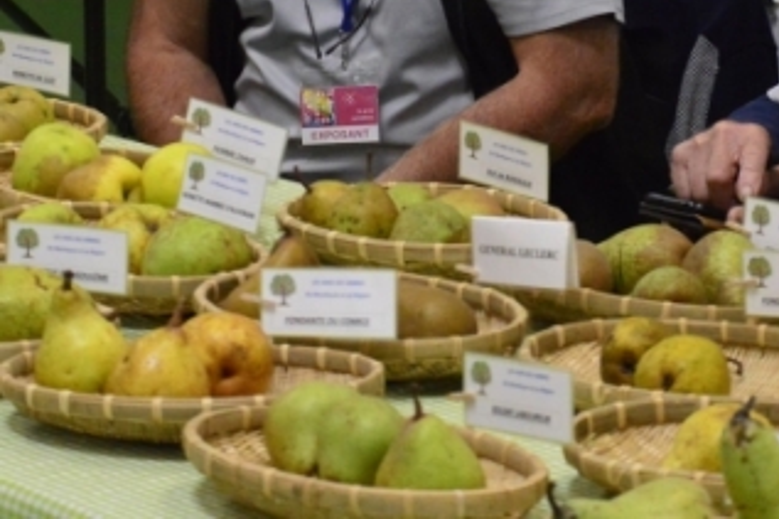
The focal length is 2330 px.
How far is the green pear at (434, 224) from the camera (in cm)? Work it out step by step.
Edge pixels: (393, 224), (469, 224)
Actual span ≈ 7.3 cm
Span in pixels = 469 - 393 = 76 px
Depth = focal length × actual span / span in pixels = 2330 × 7.3 / 76 = 223.8 cm
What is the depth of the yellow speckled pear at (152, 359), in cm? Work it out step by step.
Edge pixels: (105, 384), (210, 384)
Actual span ≈ 8.5 cm
Span in pixels = 210 - 105 = 105 px
Depth = focal length × actual span / span in pixels = 2330 × 8.5 / 105 = 188.6 cm
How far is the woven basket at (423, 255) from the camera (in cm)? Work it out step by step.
Edge pixels: (281, 226), (564, 216)
Actual span ≈ 26.8 cm
Span in pixels = √((564 - 281)² + (226 - 216)²) = 283 px
Depth = focal length × actual span / span in pixels = 2330 × 26.8 / 283 = 220.7 cm
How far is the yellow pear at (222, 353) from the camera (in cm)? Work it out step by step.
Edge pixels: (187, 341), (271, 341)
Actual span ≈ 7.0 cm
Span in pixels = 271 - 187 = 84 px
Depth = focal length × actual span / span in pixels = 2330 × 7.0 / 84 = 194.2 cm
